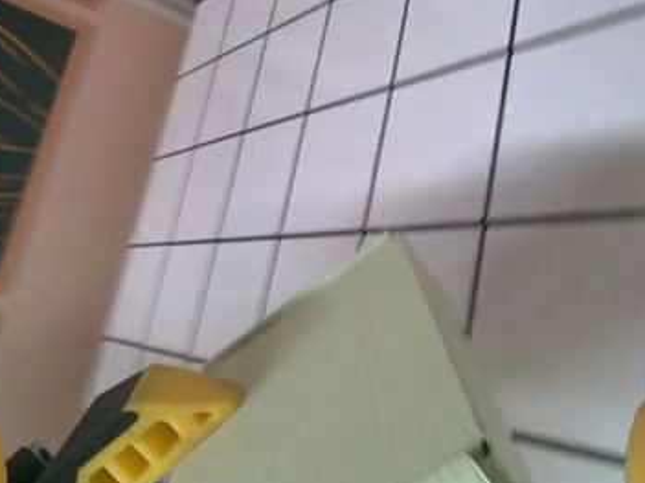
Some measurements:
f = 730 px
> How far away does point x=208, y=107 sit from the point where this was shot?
72.4 centimetres
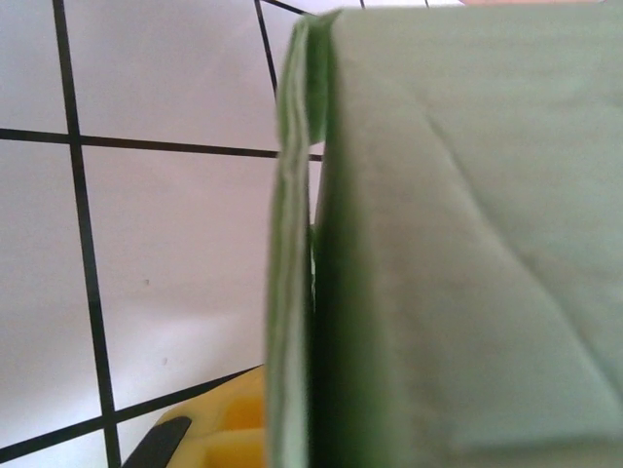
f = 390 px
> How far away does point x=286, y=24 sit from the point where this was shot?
23.0 centimetres
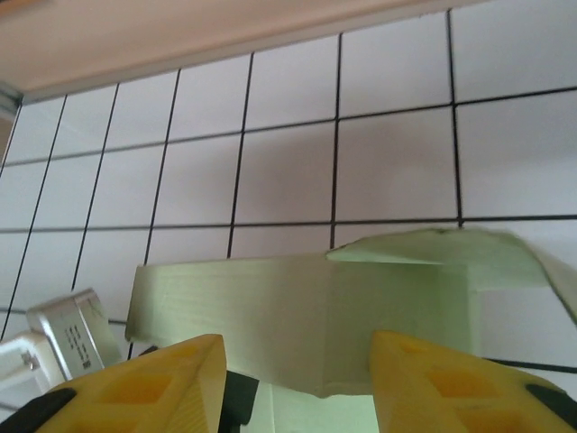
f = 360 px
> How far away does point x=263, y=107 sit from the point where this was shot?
36.9 centimetres
